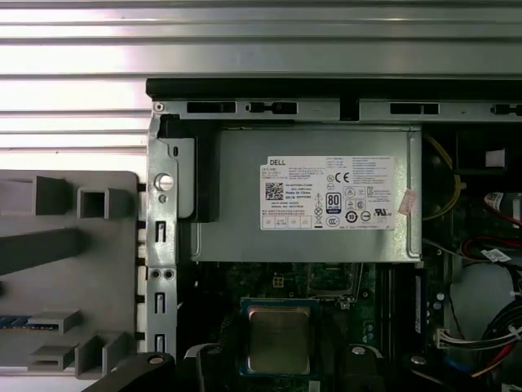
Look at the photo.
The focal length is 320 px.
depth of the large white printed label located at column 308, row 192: 0.186 metres
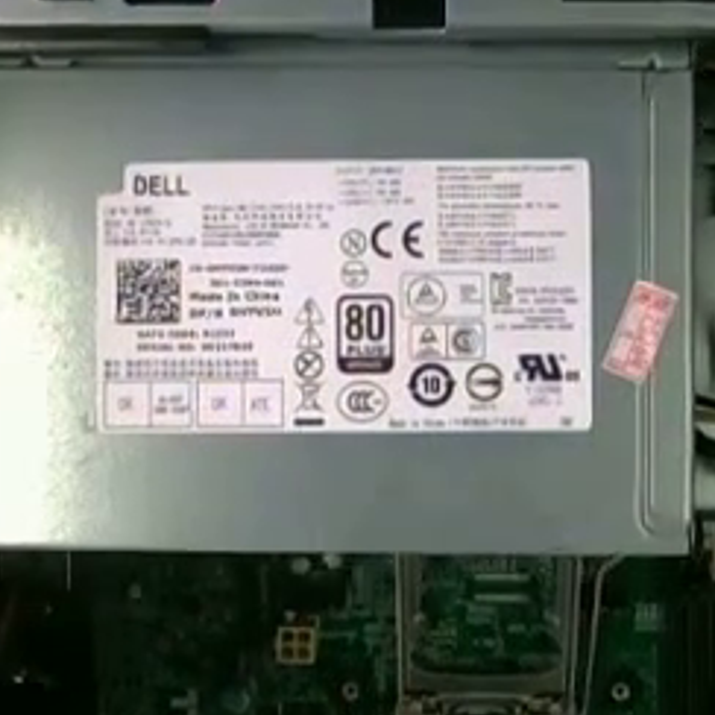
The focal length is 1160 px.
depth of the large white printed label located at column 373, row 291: 0.182 metres
